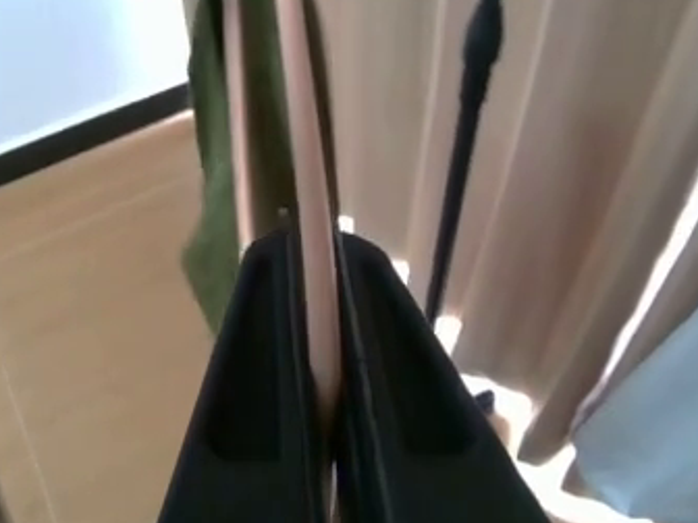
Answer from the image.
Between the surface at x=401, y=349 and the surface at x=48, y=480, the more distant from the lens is the surface at x=48, y=480.
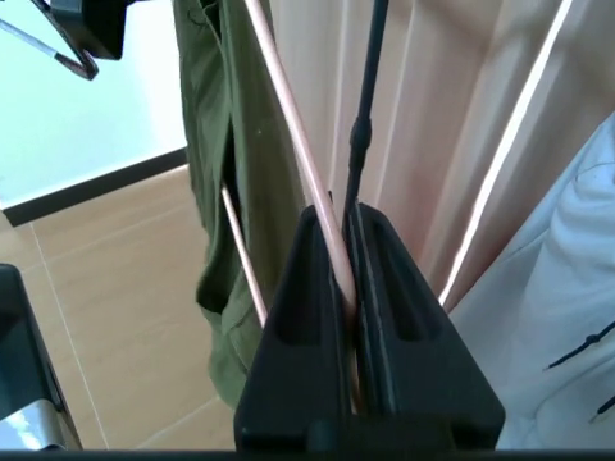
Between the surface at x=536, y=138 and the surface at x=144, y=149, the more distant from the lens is the surface at x=144, y=149.
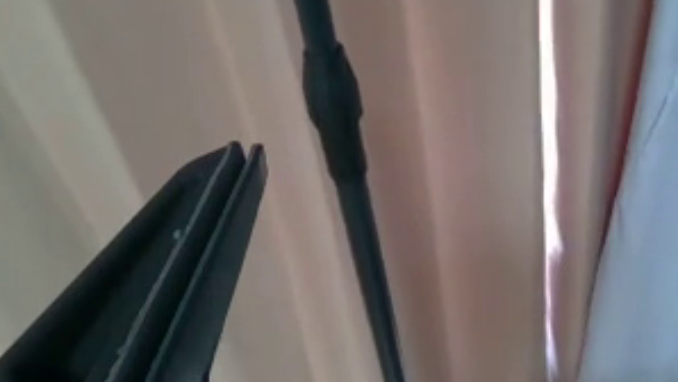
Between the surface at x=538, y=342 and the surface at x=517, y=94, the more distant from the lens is the surface at x=538, y=342.
